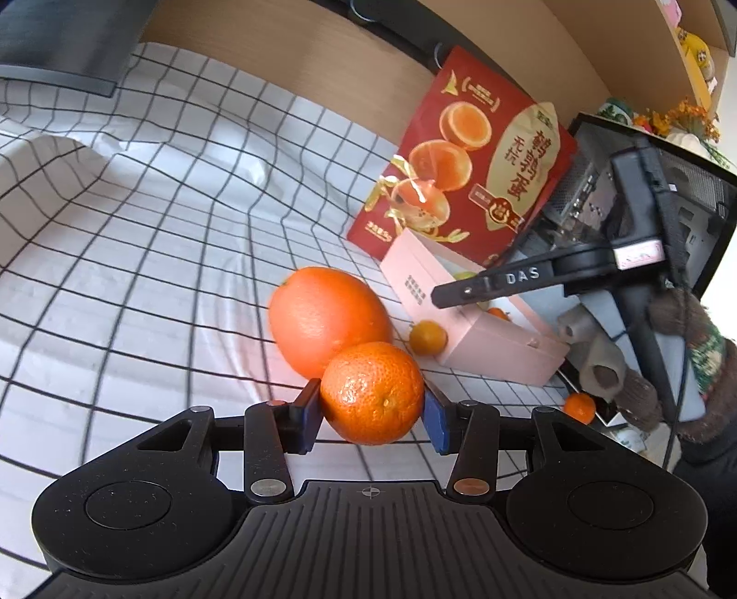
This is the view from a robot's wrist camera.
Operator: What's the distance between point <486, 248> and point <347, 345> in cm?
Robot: 39.8
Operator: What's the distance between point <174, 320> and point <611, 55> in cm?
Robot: 81.8
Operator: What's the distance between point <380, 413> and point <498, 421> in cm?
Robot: 4.5
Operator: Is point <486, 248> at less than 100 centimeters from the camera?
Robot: Yes
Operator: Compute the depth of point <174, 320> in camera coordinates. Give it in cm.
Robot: 18.8
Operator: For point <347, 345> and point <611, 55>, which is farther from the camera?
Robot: point <611, 55>
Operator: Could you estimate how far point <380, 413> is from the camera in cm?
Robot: 11.9
